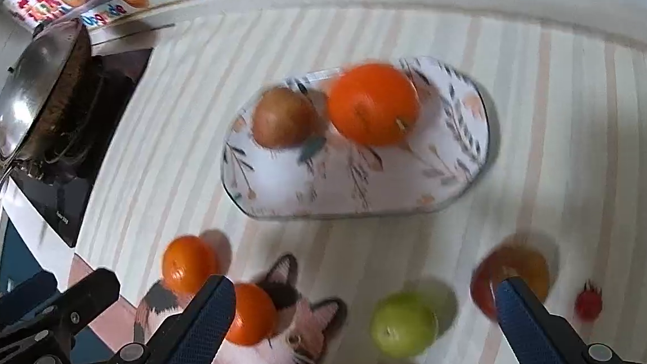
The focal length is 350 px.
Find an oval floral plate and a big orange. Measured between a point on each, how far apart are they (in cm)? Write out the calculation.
Oval floral plate: at (423, 184), depth ≈ 31.2 cm
Big orange: at (373, 103), depth ≈ 27.7 cm
Difference in the image plane ≈ 8.0 cm
Depth difference = 31.2 − 27.7 = 3.5 cm
Straight-line distance = √(difference in the image plane² + depth difference²) = √(8.0² + 3.5²) = 8.7 cm
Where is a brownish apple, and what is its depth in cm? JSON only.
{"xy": [285, 118], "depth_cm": 31.4}
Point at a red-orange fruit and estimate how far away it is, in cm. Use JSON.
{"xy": [522, 266], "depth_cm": 22.6}
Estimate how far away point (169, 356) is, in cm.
6.8
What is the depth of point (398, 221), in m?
0.318
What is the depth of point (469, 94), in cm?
31.2
